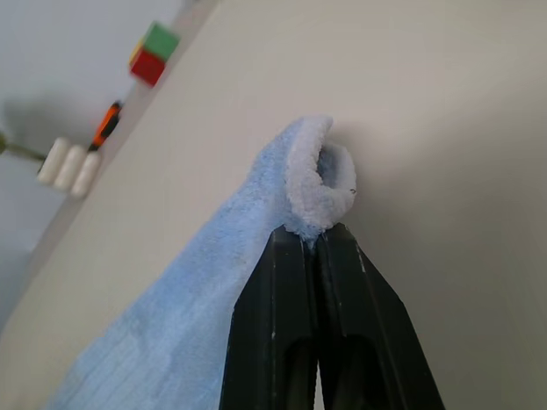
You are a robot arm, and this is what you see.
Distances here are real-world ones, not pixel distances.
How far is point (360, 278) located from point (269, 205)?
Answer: Close to 60 mm.
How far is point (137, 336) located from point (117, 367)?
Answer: Close to 26 mm.
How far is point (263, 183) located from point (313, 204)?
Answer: Close to 50 mm.
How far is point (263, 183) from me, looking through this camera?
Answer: Its depth is about 129 mm.
